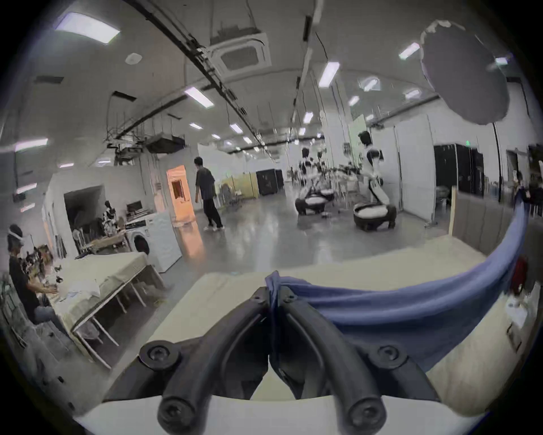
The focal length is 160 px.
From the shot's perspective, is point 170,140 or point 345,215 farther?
point 170,140

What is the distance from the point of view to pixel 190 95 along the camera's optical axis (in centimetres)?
280.0

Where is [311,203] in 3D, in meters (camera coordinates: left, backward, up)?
(-0.897, -3.561, 0.325)

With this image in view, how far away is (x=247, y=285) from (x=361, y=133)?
256.4 cm

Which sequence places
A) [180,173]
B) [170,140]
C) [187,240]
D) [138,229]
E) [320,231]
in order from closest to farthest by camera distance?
[138,229] < [320,231] < [187,240] < [170,140] < [180,173]

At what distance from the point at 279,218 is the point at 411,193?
3.019 m

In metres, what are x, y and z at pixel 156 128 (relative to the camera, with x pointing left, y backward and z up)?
(5.355, -5.447, 4.136)

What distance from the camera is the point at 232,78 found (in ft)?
14.468

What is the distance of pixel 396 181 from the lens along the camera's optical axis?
107.14 inches

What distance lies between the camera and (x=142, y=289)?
1420 mm

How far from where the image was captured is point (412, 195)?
90.33 inches

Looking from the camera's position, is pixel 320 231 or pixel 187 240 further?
pixel 187 240

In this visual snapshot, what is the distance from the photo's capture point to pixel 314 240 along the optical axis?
2408 mm

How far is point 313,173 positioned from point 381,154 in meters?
1.681

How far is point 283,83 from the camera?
5.095 metres

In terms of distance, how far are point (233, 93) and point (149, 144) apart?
4057 mm

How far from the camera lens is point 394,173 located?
8.998ft

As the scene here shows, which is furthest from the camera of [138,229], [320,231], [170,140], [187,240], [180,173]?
[180,173]

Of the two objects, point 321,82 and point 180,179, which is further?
point 180,179

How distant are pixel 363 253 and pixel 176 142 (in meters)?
7.167

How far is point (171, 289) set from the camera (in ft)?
5.155

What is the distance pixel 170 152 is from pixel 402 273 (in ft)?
26.641

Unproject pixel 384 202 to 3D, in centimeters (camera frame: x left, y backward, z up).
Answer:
(-180.3, -216.4, 25.3)
